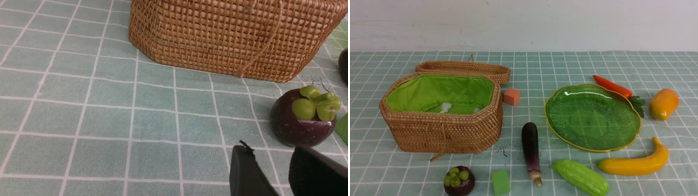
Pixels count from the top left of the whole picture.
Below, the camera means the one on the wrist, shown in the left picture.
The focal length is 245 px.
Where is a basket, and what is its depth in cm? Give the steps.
Pixel: (217, 41)
Edges: (129, 41), (325, 41)
Size in the image = 325 - 129 = 196 px
True size: about 25.1 cm
Distance = focal length * true size / size in the image = 245 * 25.1 / 196 = 31.4 cm
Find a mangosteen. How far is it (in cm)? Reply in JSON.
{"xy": [299, 127], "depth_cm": 24.8}
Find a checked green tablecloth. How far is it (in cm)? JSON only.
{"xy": [108, 122], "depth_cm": 24.6}
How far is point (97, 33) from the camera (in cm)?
34.3
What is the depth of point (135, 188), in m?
0.206
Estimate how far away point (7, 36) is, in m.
0.298
